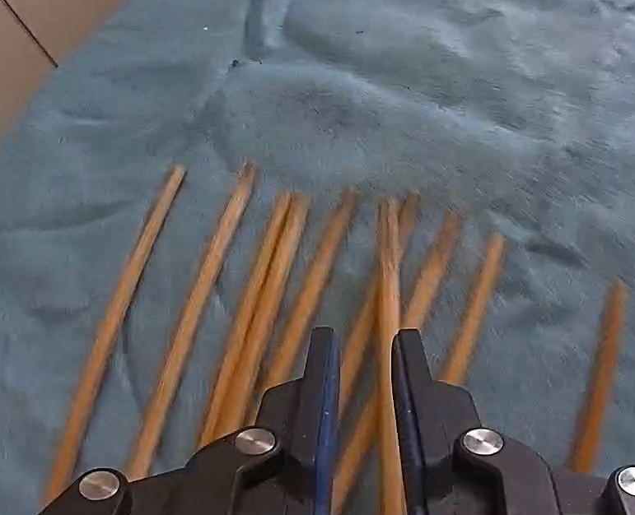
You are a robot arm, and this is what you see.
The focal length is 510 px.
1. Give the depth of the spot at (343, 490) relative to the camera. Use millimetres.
Approximately 155 millimetres.
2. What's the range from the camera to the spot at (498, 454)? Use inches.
Close to 3.0 inches.
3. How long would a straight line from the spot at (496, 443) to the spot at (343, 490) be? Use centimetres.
Somewhere around 9.2 centimetres.
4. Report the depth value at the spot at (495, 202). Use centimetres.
Estimated at 18.3 centimetres.
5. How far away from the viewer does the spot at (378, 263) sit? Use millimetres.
Looks like 186 millimetres.
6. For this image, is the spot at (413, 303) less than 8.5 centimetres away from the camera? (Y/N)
N
